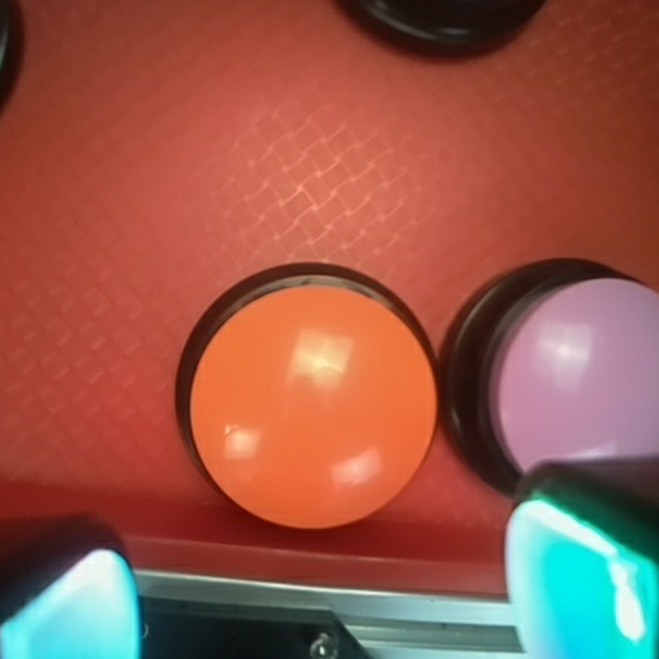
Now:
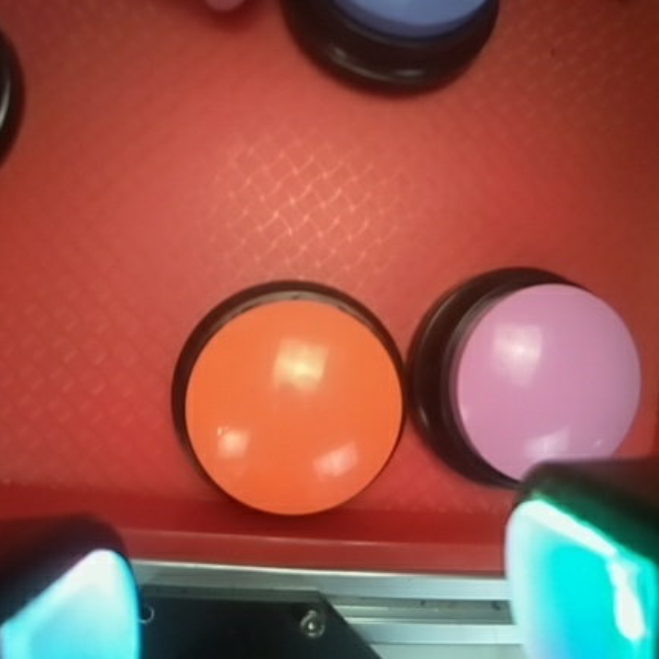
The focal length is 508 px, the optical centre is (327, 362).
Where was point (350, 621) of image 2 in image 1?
[363, 644]
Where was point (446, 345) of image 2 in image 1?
[488, 343]
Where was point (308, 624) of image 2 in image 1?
[319, 649]
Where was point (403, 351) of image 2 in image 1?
[437, 348]
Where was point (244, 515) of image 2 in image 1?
[252, 525]
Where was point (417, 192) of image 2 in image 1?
[459, 169]
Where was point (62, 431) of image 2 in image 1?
[53, 422]
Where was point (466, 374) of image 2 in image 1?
[511, 378]
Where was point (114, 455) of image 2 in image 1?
[110, 451]
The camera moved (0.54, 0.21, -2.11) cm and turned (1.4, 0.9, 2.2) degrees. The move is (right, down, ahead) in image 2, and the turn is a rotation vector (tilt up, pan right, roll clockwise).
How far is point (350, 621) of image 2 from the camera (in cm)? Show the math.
In image 1: (363, 644)
Lens distortion: small
With the camera's turn undone = (363, 644) rotated by (-1.4, -0.9, -2.2) degrees = (367, 659)
Shift in y = 659 - 621 = 38 px
Pixels from centre = 659 - 362 = 297 px
Depth = (focal length * move down - pixels from centre * move ahead) / shift = (508 * 0.21 - 297 * (-2.11)) / 38 = (106.68 - (-626.67)) / 38 = 733.35 / 38 = 19.3 cm
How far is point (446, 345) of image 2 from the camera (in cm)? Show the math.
In image 1: (488, 343)
Lens distortion: small
With the camera's turn undone = (488, 343) rotated by (-1.4, -0.9, -2.2) degrees = (479, 350)
Shift in x = 479 - 446 = 33 px
Pixels from centre = 479 - 327 = 152 px
Depth = (focal length * move right - pixels from centre * move ahead) / shift = (508 * 0.54 - 152 * (-2.11)) / 33 = (274.32 - (-320.72)) / 33 = 595.04 / 33 = 18.0 cm
